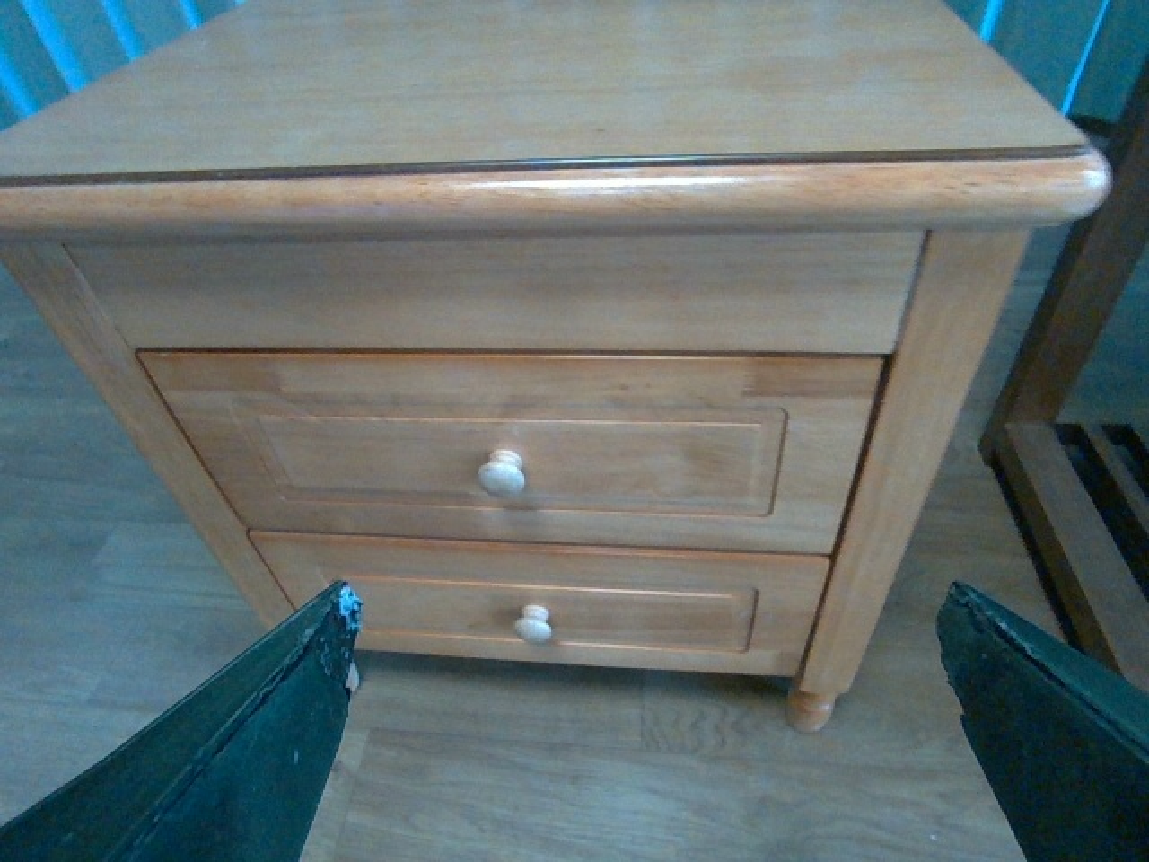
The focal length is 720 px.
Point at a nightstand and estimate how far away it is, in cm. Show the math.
Pixel: (539, 90)
Edges: (81, 365), (977, 365)
Apparent size = 977 − 81 = 896 px
Actual size ≈ 44.3 cm
Depth = focal length × actual size ÷ apparent size = 720 × 44.3 ÷ 896 = 35.6 cm
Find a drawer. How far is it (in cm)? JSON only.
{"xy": [359, 460], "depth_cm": 40.5}
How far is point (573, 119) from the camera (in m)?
0.298
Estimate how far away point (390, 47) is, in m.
0.408
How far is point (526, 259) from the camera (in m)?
0.297
